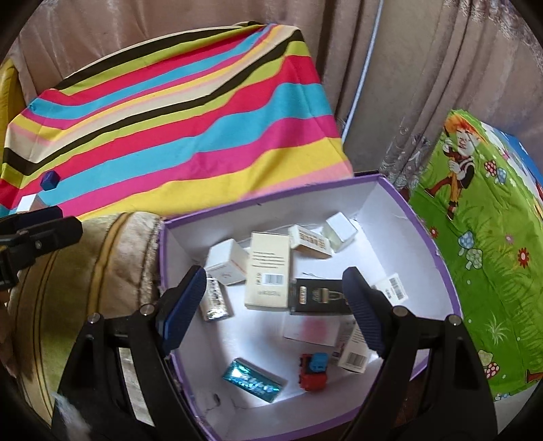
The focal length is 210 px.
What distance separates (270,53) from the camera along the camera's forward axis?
0.331 meters

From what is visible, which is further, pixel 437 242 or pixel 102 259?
pixel 437 242

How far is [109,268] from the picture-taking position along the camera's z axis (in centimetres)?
12.6

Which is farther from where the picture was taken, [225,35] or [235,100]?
[225,35]

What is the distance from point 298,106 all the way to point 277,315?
0.301 metres

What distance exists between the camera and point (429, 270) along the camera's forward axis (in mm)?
213

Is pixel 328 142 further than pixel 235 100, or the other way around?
pixel 235 100

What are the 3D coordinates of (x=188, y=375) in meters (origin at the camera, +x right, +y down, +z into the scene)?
(-0.077, 0.146, 0.130)

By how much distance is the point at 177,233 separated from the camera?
0.222m

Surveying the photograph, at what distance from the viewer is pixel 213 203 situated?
22.9 centimetres

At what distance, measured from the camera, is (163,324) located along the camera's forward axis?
6.4cm

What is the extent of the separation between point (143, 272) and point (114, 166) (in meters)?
0.219

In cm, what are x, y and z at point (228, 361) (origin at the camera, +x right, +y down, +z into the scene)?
(-6.1, 19.8, 21.7)

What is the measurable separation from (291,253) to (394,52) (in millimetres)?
740

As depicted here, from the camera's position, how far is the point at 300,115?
0.932ft

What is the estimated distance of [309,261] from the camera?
0.306m

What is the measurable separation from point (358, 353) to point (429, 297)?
12.4 cm

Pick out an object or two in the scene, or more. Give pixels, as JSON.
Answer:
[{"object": "purple box", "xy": [451, 298]}]
